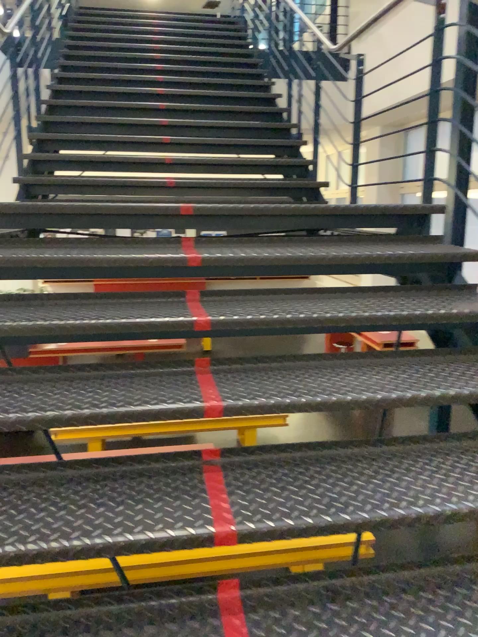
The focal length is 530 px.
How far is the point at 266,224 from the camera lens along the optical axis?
91.7 inches

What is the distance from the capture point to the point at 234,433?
149 cm

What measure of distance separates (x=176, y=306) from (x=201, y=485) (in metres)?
0.68

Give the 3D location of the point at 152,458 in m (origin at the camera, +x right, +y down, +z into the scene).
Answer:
(-0.23, 0.39, 1.42)

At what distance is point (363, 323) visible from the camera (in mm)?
1871

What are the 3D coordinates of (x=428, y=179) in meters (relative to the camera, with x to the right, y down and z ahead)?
(0.90, -0.62, 2.49)

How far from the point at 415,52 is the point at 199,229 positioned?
4.67 ft

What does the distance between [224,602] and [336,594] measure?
0.85ft

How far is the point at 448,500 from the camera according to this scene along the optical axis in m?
1.27

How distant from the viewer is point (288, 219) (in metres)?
2.37

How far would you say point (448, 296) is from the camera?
188 centimetres

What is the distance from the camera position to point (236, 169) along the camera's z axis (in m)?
4.03

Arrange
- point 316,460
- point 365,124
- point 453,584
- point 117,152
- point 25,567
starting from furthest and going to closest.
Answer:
point 117,152, point 365,124, point 316,460, point 453,584, point 25,567

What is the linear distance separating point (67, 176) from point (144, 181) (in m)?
0.52

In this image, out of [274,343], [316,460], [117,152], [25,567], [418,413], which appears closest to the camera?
[25,567]

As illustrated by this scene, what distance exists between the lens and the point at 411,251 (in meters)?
2.21

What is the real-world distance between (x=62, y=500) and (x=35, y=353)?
0.53 metres

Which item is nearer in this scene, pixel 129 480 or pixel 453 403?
pixel 129 480

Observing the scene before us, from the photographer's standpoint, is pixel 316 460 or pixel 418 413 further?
pixel 418 413

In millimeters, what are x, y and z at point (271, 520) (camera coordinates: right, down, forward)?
(74, 463, 1174)

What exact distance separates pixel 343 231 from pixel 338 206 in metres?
0.19

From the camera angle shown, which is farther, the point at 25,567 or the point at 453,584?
the point at 453,584

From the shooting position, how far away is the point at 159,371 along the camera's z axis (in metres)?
1.62
